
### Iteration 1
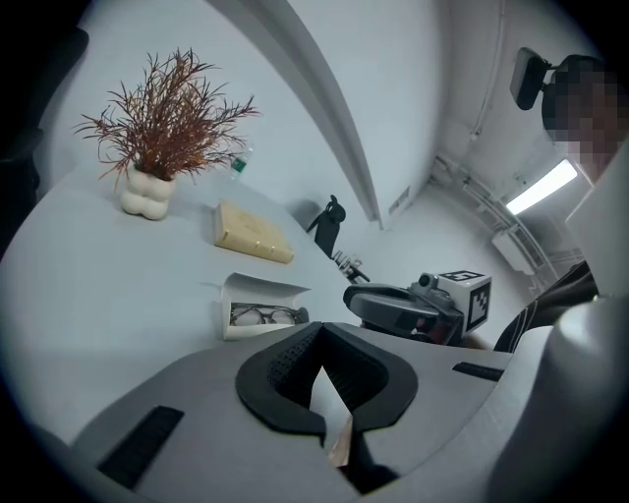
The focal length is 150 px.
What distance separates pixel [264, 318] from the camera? roughly 21.8 cm

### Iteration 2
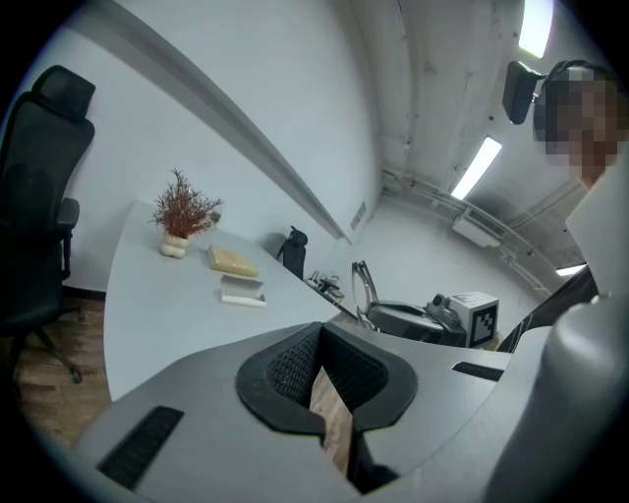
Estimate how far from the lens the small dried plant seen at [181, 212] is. roughly 35.5 cm
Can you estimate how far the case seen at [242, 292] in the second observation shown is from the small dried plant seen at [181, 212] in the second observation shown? roughly 33.2 cm
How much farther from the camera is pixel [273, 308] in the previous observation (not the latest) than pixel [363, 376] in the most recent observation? 17.7 cm
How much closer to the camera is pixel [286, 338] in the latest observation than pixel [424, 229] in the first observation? 255.3 cm
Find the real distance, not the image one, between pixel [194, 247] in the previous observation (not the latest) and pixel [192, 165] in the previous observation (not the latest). roughly 14.4 cm
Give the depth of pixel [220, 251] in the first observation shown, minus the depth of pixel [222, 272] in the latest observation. -26.3 cm
